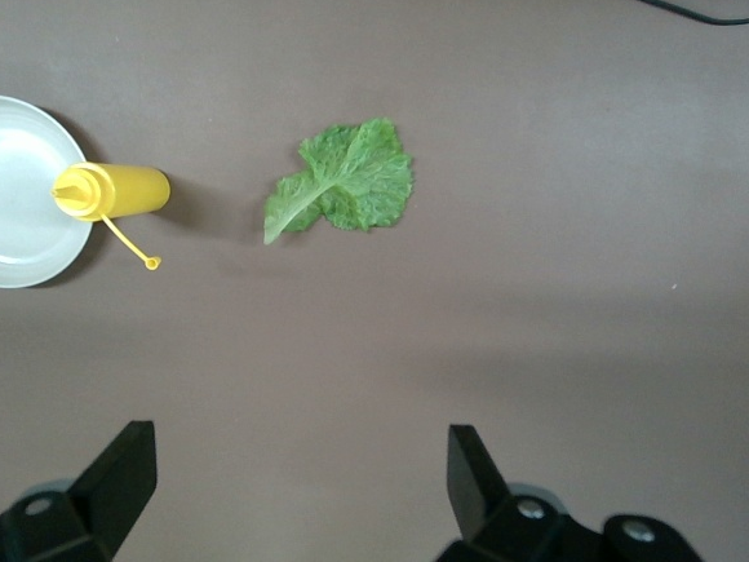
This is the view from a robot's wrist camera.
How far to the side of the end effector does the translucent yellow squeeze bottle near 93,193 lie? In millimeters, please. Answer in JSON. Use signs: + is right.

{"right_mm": -177}

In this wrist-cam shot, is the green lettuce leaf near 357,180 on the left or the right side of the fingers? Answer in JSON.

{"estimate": "right"}

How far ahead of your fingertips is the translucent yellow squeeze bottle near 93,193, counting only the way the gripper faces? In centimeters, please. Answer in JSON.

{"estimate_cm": 23.4}

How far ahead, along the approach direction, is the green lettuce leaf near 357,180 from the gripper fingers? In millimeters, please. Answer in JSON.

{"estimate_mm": 362}

